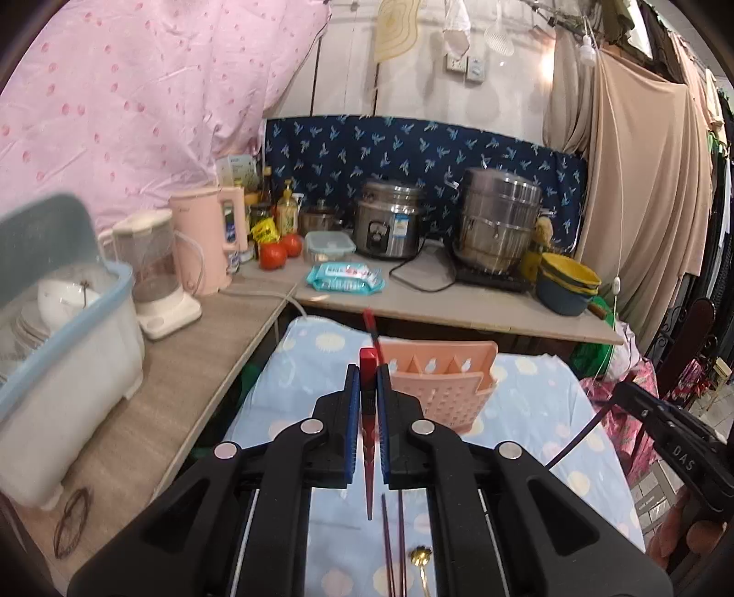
To place the rice cooker at the dish rack near (452, 382), would a person move it down or up in the picture?
down
Using the blender as the anchor, which vertical direction in the image is the blue dotted cloth near (539, 405)? Answer up or down.
down
is the pink kettle down or up from the blue dotted cloth near (539, 405) in the photo? one word answer
up
camera-relative depth of the dish rack near (452, 382) versus the pink kettle: closer or farther?
closer
With the dish rack near (452, 382) as the destination, does the rice cooker travel closer to the camera or farther from the camera?
closer
For the blue dotted cloth near (539, 405) to reach the rice cooker, which depth direction relative to the camera is needed: farther or closer?
farther
Moving the blue dotted cloth near (539, 405) toward the rice cooker: is that a move to the left or to the right in this view?
left
Relative to the camera, is the rice cooker closer or farther than the blender?
farther
